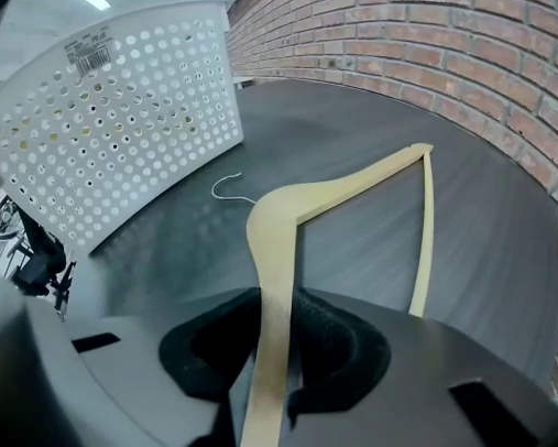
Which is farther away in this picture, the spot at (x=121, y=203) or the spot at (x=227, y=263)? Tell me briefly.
Farther: the spot at (x=121, y=203)
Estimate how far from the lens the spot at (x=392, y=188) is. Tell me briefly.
About 6.2 in.
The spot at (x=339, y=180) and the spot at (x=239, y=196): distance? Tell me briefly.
4.4 in
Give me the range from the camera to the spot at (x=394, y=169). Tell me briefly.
Depth: 6.6 in.
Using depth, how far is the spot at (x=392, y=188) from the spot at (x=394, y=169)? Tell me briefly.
Somewhere around 1.3 in.
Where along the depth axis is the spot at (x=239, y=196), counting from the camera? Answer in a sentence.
It's 7.1 in away.
